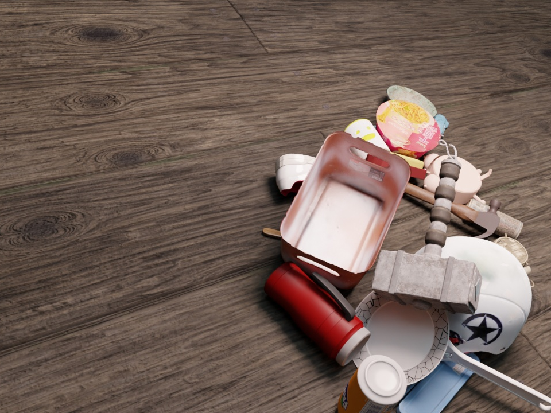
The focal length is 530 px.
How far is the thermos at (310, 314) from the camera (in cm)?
94.1
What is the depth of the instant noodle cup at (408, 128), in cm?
136.9
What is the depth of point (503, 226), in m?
1.241
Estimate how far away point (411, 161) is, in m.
1.236
